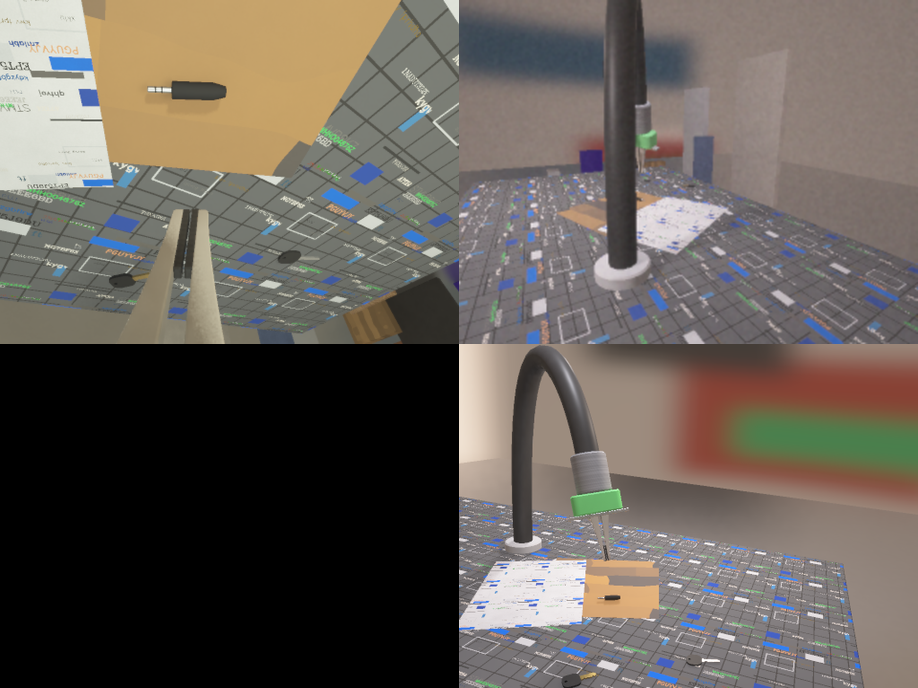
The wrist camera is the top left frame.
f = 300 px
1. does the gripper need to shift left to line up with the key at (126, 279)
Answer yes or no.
yes
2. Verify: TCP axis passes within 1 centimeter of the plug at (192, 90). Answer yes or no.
no
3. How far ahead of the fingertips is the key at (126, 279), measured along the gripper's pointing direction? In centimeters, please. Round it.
about 13 centimeters
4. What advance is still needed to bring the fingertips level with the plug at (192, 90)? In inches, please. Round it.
about 3 inches
